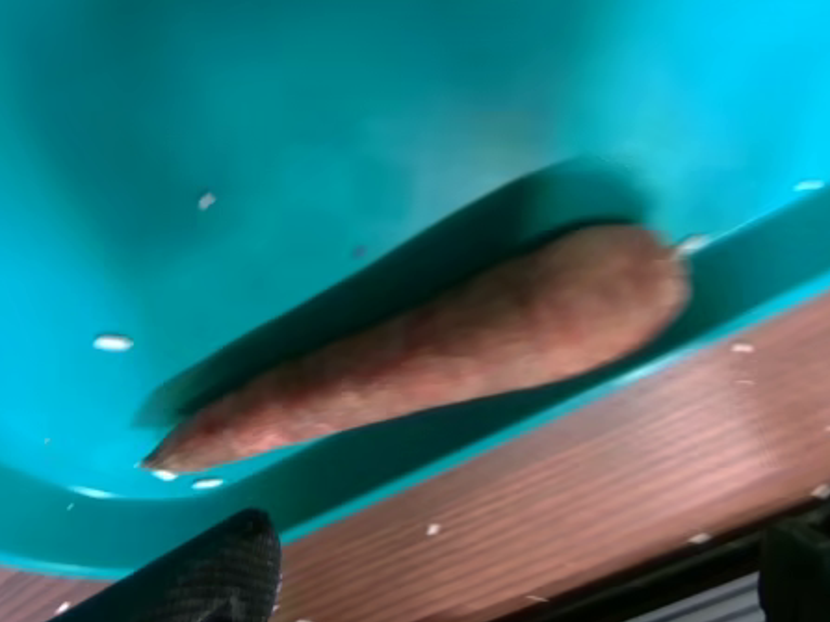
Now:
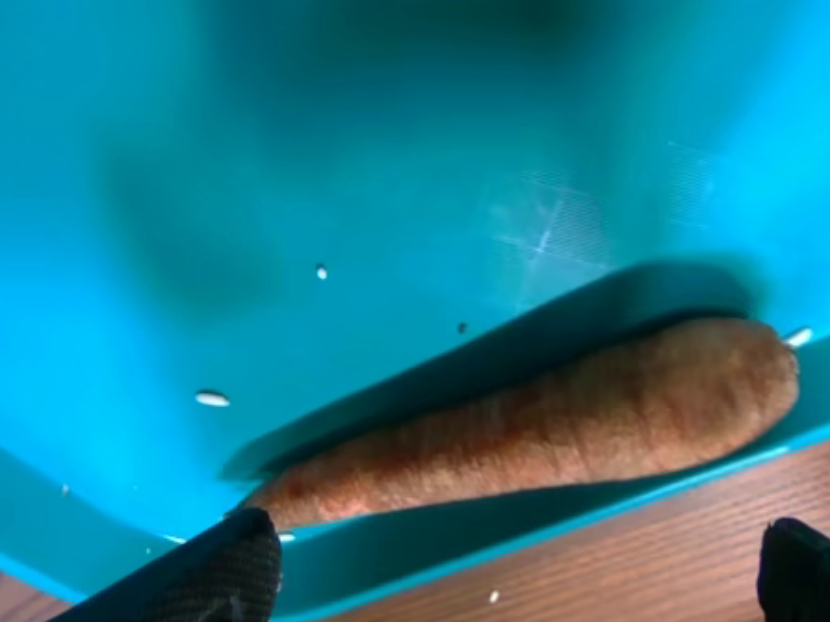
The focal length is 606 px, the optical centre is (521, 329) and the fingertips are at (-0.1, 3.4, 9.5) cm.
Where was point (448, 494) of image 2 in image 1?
[358, 417]
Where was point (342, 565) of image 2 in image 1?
[266, 499]
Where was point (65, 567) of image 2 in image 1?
out of view
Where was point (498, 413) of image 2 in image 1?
[397, 332]
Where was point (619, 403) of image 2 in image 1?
[509, 312]
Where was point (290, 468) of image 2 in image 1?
[203, 407]
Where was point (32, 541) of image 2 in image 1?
out of view
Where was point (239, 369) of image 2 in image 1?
[138, 309]
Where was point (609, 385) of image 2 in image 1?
[500, 295]
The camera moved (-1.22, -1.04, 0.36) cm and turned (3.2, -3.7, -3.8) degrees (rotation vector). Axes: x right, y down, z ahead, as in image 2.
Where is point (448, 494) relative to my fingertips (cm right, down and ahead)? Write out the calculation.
Same point in image 1: (358, 417)
Lens distortion: small
Without the rotation = (358, 417) rotated by (-3.2, 3.7, 3.8) degrees = (391, 441)
Parallax in x = 391 - 448 = -57 px
Pixels from centre = 391 - 521 = -130 px
Depth = (focal length * move right - pixels from centre * move ahead) / parallax = (606 * (-1.22) - (-130) * 0.36) / (-57) = (-739.32 - (-46.8)) / (-57) = -692.52 / (-57) = 12.1 cm
Right of the camera = (x - centre x) * depth / focal length = (448 - 521) * 12.1 / 606 = -1.5 cm
Down from the camera = (y - centre y) * depth / focal length = (494 - 329) * 12.1 / 606 = 3.3 cm
From the fingertips = (right, down, depth) - fingertips = (-1.5, 3.3, 12.1) - (-0.1, 3.4, 9.5) = (-1.4, -0.1, 2.6) cm
Would closing now pinch that exact spot? no
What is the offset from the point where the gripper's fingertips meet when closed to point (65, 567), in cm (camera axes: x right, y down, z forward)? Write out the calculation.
Same point in image 1: out of view, so can't triangulate
Depth: about 14.1 cm
Right of the camera: about -10.8 cm
Down from the camera: about 5.6 cm
From the fingertips = (right, down, depth) - fingertips = (-10.8, 5.6, 14.1) - (-0.1, 3.4, 9.5) = (-10.7, 2.2, 4.6) cm
Would closing now pinch that exact spot? no
